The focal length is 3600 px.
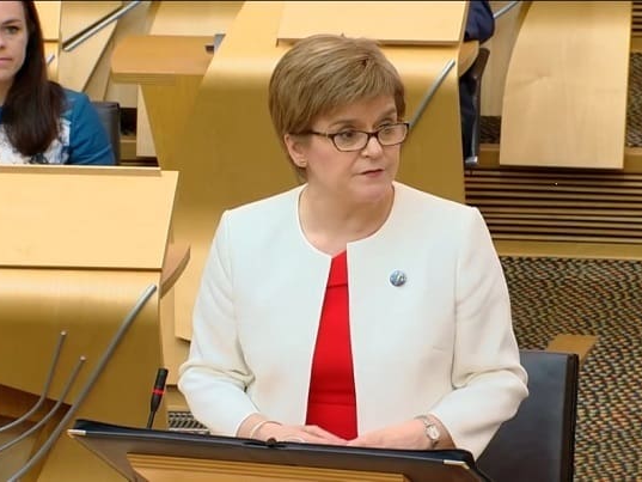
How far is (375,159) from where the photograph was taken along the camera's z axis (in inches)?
204

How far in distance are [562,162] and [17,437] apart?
4.85 m

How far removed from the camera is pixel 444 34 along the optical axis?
9609mm

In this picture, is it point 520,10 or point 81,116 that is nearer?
point 81,116

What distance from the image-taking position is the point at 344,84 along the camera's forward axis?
509cm

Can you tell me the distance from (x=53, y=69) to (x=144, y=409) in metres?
4.21

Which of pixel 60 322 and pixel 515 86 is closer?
pixel 60 322

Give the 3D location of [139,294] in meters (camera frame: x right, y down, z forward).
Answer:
(-0.32, 0.10, 6.39)

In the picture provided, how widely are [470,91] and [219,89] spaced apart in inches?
60.9

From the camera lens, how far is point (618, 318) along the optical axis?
10022 mm

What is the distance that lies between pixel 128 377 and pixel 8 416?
1.53 feet

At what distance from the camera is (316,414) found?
17.5ft

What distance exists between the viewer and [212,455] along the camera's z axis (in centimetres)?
448

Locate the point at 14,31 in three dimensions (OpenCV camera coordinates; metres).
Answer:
(-0.71, -0.48, 8.31)

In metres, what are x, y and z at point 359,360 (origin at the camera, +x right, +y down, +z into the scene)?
(0.06, 0.17, 5.26)

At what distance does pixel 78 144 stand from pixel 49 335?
6.15 ft

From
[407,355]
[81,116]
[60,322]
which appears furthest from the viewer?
[81,116]

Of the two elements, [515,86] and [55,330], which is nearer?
[55,330]

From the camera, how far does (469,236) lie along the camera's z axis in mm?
5296

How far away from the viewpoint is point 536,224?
37.5ft

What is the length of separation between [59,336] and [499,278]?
1363 mm

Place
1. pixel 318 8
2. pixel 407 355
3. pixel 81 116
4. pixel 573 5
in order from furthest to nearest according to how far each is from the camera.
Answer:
pixel 573 5 → pixel 318 8 → pixel 81 116 → pixel 407 355

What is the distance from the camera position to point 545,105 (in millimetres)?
11280
